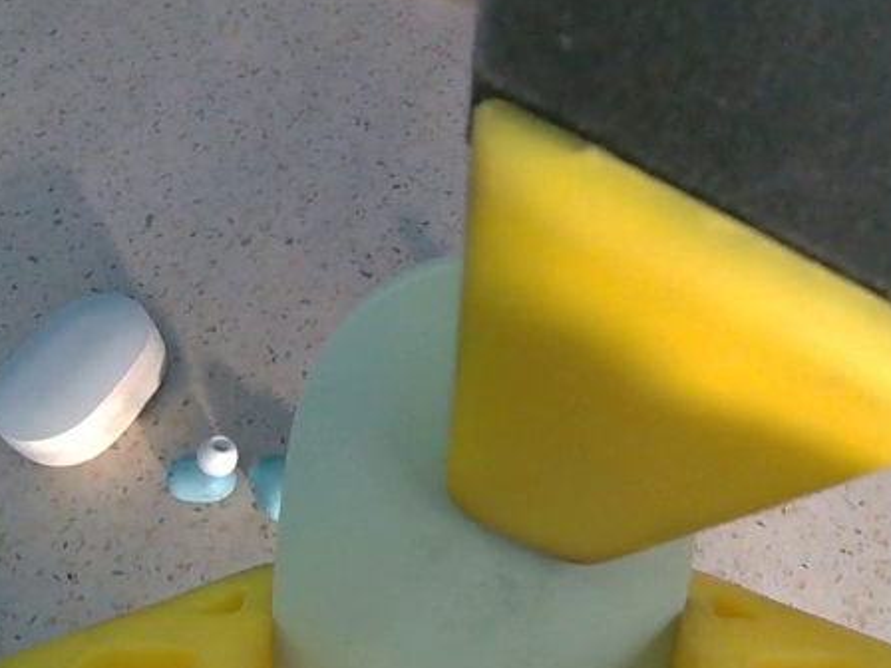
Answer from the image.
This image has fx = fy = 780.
Input: Compared with panning left, does panning the camera right carry more or less chance of the white case located at (76,376) blocking the middle of the view?
Output: Less.
Input: Which side of the white case located at (76,376) do I nudge, right or left, so it ends up closer to the middle of the image?
Output: Left.
